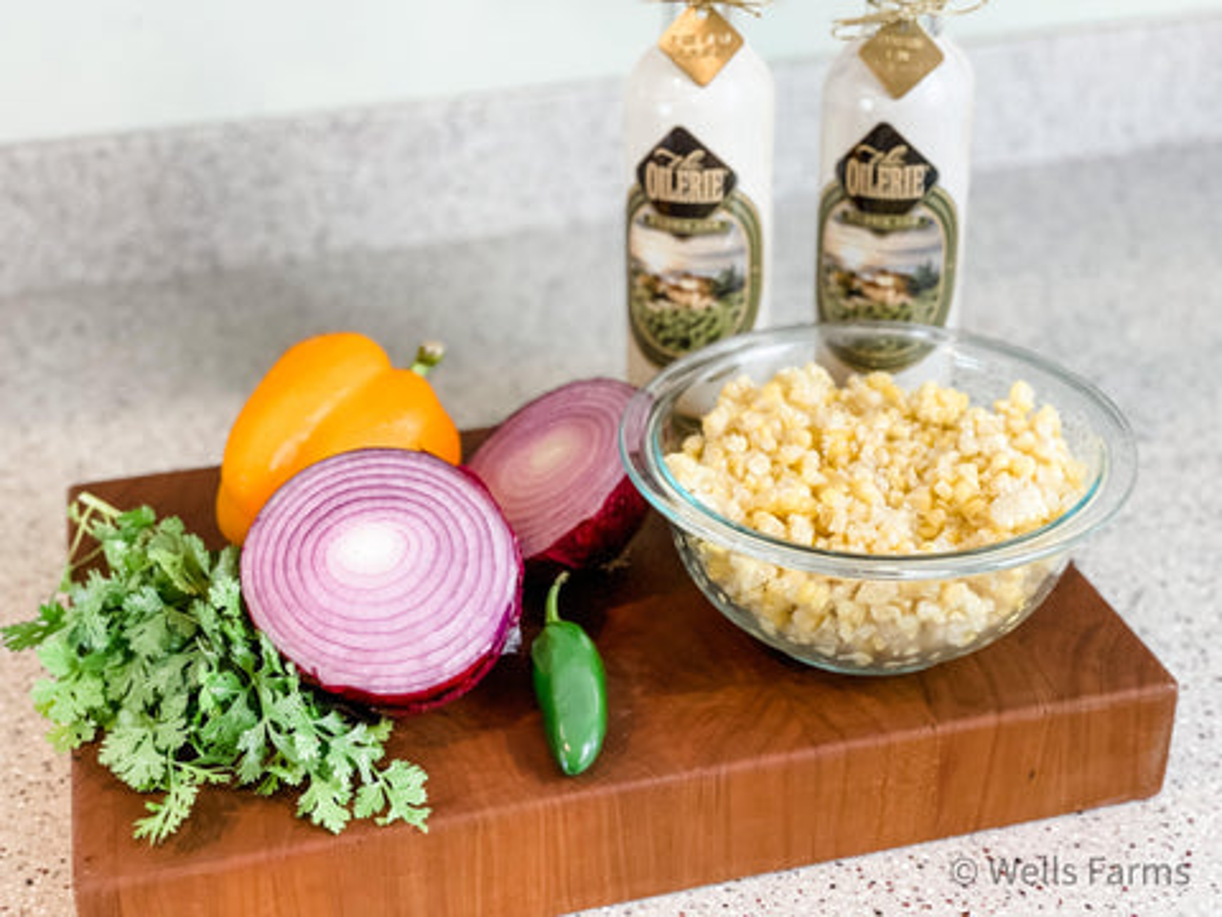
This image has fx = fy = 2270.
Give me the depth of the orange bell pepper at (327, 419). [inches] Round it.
34 in.
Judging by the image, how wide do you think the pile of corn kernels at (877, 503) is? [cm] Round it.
14 cm.
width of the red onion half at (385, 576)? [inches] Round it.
3 in.
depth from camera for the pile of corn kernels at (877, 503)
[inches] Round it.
31 in.
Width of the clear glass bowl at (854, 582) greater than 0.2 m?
No.
